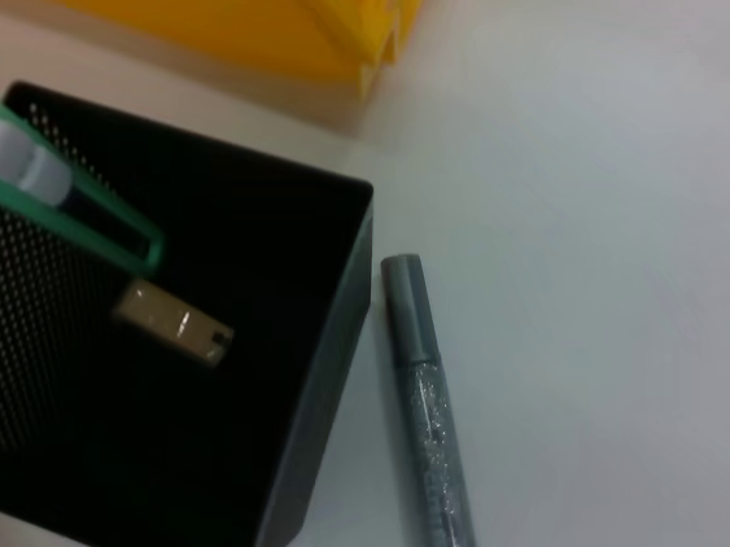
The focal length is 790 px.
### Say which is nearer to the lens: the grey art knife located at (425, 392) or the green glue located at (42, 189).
green glue

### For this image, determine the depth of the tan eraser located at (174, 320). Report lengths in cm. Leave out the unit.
21.7

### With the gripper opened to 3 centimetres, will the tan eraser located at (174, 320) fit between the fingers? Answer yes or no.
Yes

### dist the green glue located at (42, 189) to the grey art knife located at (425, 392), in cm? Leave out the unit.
11.9

